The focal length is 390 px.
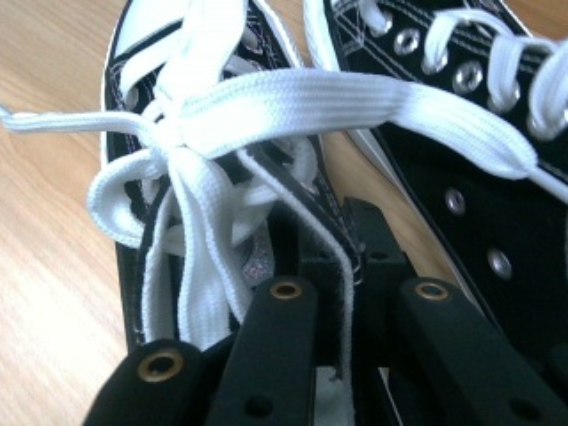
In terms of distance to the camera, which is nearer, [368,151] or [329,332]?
[329,332]

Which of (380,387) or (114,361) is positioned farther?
(114,361)

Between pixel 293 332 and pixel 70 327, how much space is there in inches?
5.25

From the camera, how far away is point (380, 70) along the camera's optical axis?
145 millimetres

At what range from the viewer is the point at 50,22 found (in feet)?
0.753

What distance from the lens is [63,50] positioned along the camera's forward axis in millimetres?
220

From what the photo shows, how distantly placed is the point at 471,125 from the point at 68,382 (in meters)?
0.164

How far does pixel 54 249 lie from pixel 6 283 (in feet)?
0.075

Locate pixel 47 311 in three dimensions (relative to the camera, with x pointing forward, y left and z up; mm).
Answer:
(162, 98, -41)

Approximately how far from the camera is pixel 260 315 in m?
0.066

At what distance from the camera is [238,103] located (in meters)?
0.078

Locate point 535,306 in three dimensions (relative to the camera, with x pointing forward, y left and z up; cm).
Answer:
(10.4, -7.0, -2.6)

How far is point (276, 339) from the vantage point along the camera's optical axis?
60mm

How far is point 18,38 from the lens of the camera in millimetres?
226

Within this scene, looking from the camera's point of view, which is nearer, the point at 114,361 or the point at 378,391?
the point at 378,391

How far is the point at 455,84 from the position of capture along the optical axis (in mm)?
119
